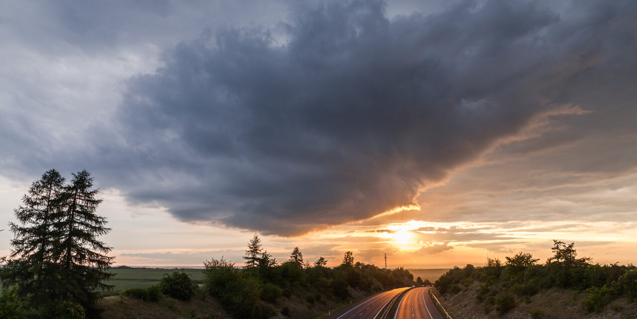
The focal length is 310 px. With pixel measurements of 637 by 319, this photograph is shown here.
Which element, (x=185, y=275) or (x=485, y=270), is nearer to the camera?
(x=185, y=275)

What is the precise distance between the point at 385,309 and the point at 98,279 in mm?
45832

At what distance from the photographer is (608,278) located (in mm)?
26297

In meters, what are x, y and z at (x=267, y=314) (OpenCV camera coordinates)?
(-6.91, 21.21, 42.84)

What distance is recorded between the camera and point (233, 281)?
45.2 m

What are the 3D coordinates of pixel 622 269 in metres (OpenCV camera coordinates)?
(25.44, 9.23, 26.22)

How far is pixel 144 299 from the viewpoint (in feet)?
105

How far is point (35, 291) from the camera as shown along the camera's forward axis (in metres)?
21.4

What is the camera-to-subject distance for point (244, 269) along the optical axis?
6075cm

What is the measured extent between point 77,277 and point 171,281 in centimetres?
1620

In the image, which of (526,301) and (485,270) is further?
(485,270)

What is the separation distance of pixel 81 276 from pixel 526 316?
128 ft

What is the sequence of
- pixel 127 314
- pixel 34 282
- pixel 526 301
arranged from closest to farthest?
1. pixel 34 282
2. pixel 127 314
3. pixel 526 301

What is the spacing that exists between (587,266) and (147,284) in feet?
223

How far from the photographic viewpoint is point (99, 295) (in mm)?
24703

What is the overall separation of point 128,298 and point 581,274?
144ft

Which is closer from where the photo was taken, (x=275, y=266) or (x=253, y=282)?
(x=253, y=282)

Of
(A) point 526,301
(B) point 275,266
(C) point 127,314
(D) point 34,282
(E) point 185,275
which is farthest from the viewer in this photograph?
(B) point 275,266

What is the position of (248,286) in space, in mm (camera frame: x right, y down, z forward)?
(-9379, 16989, 42000)

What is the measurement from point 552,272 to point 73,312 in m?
43.7

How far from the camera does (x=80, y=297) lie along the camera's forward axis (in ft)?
75.0

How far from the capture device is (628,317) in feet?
69.5

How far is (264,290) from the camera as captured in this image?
50.4 meters
